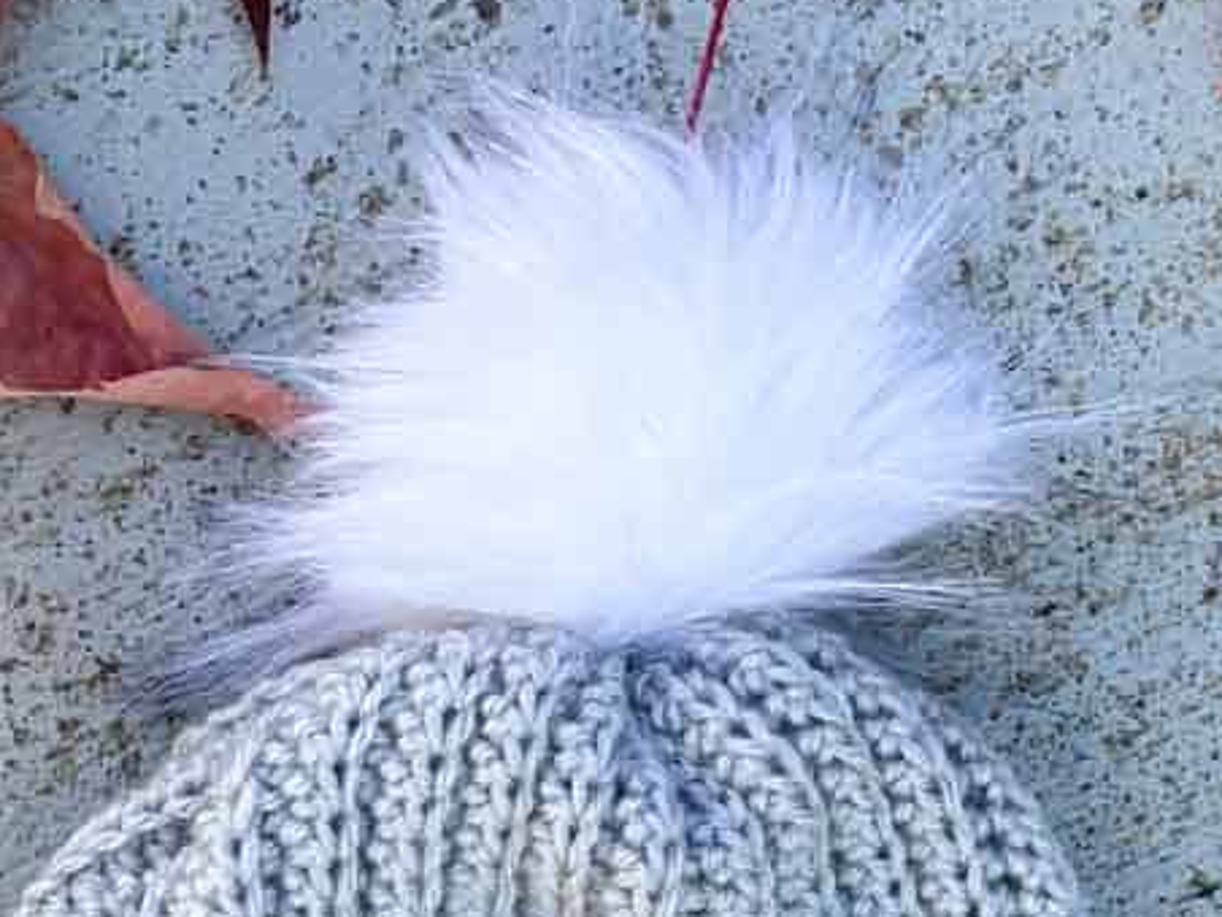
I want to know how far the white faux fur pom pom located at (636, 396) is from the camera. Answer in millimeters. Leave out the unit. 539
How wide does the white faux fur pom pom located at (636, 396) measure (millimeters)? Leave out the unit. 94
